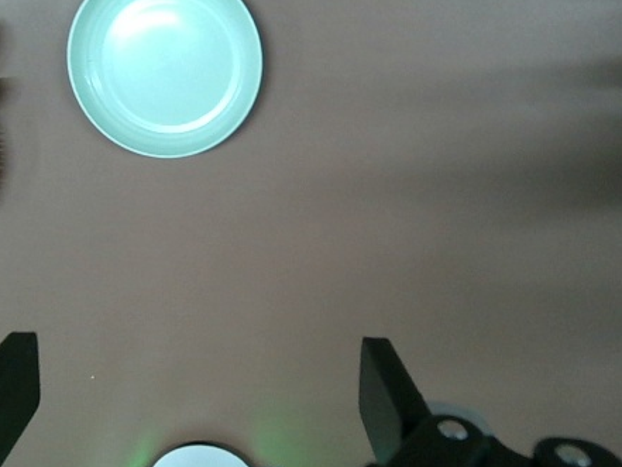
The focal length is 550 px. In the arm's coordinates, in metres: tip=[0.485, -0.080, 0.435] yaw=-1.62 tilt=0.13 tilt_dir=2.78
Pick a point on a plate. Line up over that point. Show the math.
Plate: pixel (164, 38)
Spot straight below the gripper: (241, 134)
Error right in the image ≈ -0.078 m
Error up in the image ≈ 0.103 m
Image right, in the arm's axes = (cos(yaw), sin(yaw)) = (cos(-1.62), sin(-1.62)) = (-0.049, -0.999)
Image up, in the arm's axes = (-sin(yaw), cos(yaw)) = (0.999, -0.049)
Move = error right * image right + error up * image up = -0.078 * (-0.049, -0.999) + 0.103 * (0.999, -0.049) = (0.107, 0.073) m
Target = tip + move = (0.485, -0.080) + (0.107, 0.073) = (0.592, -0.007) m
Length of the move = sqrt(0.107^2 + 0.073^2) = 0.130 m
Lined up to begin with (within 0.02 m)? 0.130 >= 0.02, so no
